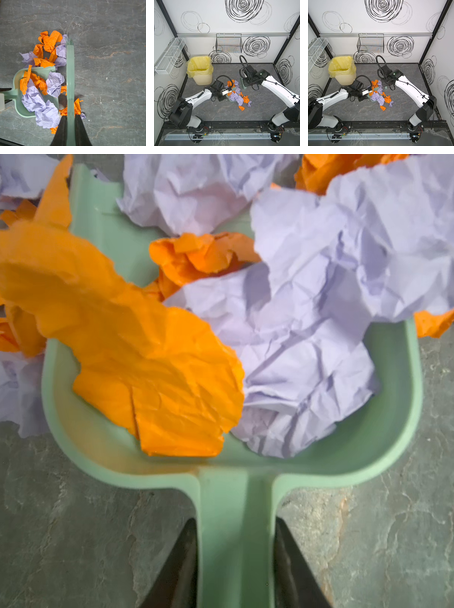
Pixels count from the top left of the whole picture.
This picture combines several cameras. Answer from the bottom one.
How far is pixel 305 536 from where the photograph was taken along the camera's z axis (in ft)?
0.507

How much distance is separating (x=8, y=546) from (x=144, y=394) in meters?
0.142

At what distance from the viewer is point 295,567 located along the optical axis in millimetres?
67

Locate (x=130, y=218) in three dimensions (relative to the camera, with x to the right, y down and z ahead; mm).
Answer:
(-46, -73, 126)

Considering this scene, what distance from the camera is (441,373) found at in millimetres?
165

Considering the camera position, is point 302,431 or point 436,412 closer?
point 302,431

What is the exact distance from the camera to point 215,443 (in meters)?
0.102

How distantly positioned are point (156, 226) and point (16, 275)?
73mm

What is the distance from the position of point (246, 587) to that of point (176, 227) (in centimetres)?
13.9

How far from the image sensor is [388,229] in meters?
0.093

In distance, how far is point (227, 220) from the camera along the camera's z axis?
0.124m

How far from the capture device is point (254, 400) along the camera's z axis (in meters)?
0.098

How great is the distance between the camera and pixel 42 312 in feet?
0.273

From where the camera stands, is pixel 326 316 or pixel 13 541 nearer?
pixel 326 316

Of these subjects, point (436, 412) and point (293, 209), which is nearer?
point (293, 209)

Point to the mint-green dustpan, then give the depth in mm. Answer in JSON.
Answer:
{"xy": [400, 398], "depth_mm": 97}

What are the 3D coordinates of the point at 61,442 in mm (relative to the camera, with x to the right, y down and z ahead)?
(-55, 19, 86)

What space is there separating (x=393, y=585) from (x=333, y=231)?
19.2cm
